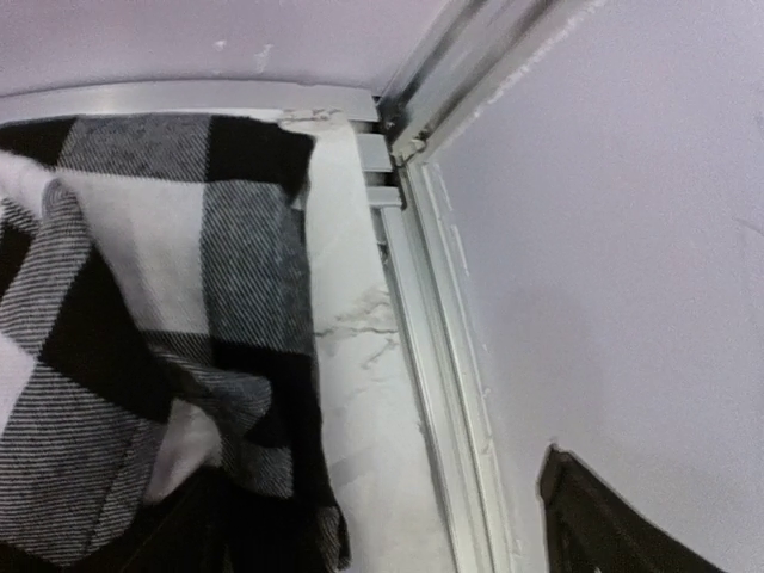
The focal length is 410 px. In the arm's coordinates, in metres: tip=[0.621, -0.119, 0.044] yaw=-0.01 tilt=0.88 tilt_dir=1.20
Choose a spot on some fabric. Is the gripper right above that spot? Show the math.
Fabric: pixel (155, 277)
Where the gripper would land: (341, 479)
Gap right in the image ≈ -0.054 m
Gap up in the image ≈ 0.044 m
Image right, in the arm's axes = (cos(yaw), sin(yaw)) = (cos(-0.01), sin(-0.01)) = (1.000, -0.010)
Image up, in the arm's axes = (-sin(yaw), cos(yaw)) = (0.010, 1.000)
Move = gap right · image right + gap up · image up = -0.054 · (1.000, -0.010) + 0.044 · (0.010, 1.000) = (-0.054, 0.045) m
Goal = tip + move = (0.621, -0.119) + (-0.054, 0.045) = (0.567, -0.074) m
Distance to move = √((-0.054)² + 0.045²) = 0.070 m
Lined up (within 0.02 m)? 0.070 ≥ 0.02, so no
